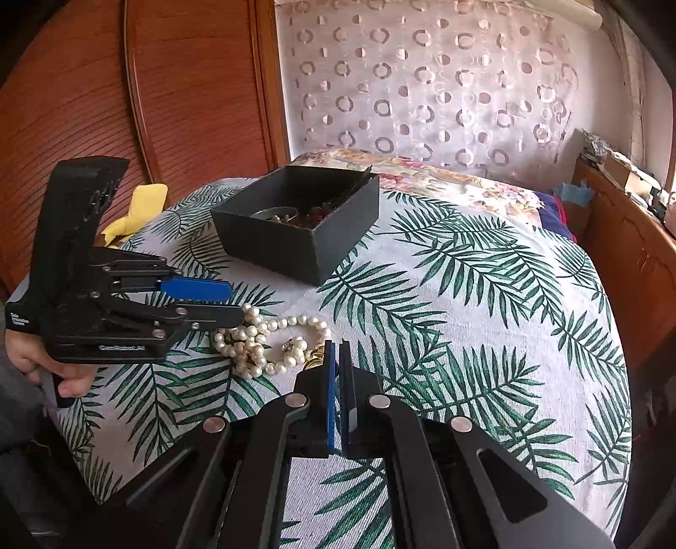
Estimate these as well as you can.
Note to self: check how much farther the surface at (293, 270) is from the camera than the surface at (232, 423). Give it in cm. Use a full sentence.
Along the optical axis, the surface at (293, 270) is offset behind the surface at (232, 423) by 15.1 cm.

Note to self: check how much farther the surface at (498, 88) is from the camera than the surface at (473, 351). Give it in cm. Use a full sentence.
Along the optical axis, the surface at (498, 88) is offset behind the surface at (473, 351) by 99.8 cm.

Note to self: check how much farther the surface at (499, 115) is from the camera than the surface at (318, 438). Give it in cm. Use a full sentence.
Along the optical axis, the surface at (499, 115) is offset behind the surface at (318, 438) by 123.3 cm.

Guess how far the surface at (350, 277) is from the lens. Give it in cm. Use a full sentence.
Seen from the camera, the surface at (350, 277) lies at a depth of 22.5 cm.

